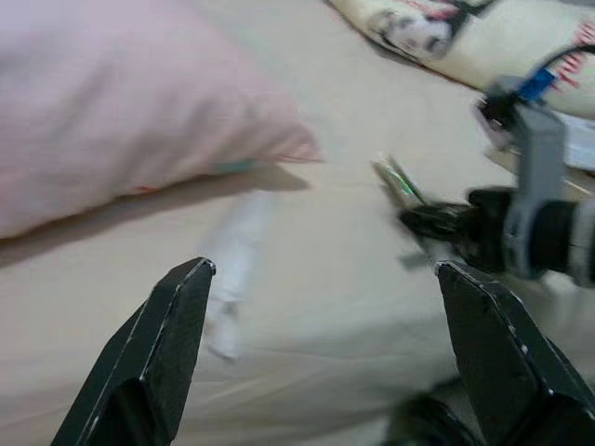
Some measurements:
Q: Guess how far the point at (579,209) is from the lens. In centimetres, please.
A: 25.2 centimetres, roughly.
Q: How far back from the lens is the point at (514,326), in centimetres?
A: I'd estimate 7.5 centimetres.
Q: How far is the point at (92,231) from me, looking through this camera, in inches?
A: 11.7 inches from the camera.
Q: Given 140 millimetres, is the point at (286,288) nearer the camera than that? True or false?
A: False
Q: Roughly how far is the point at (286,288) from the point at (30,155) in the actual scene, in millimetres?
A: 195 millimetres
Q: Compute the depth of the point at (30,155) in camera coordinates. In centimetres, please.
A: Around 21.7 centimetres.
